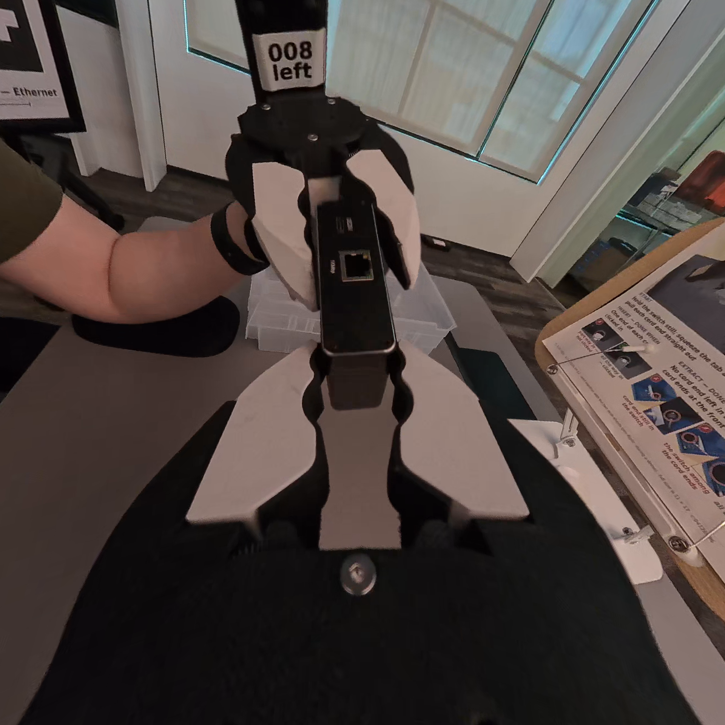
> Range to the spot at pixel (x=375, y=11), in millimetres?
About 1979 millimetres from the camera.
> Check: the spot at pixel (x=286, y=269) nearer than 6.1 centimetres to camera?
nope
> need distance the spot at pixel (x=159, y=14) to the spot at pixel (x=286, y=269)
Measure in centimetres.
It's about 285.5 centimetres.
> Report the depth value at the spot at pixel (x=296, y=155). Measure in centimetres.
Close to 16.9 centimetres.
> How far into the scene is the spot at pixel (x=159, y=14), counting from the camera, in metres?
It's about 1.798 metres away.
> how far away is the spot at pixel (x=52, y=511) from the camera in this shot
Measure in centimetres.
About 25.4 centimetres.
